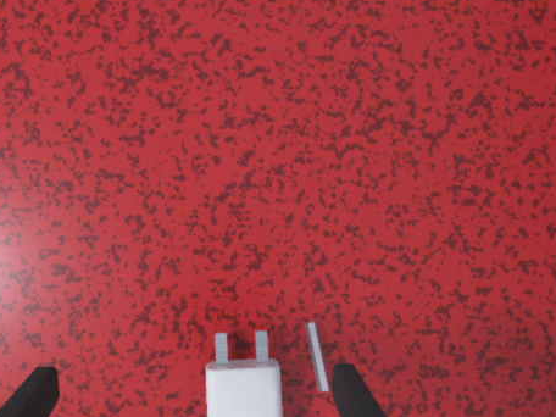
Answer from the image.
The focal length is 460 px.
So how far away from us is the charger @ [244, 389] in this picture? 235 millimeters.
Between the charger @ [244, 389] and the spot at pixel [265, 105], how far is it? 161 millimeters.
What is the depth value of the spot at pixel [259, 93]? 277 millimeters.
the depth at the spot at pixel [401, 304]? 272 millimeters.
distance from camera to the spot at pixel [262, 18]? 282 millimeters.
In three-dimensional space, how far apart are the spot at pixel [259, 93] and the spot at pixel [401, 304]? 150 millimeters.
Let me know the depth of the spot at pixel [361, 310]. 269 millimeters.
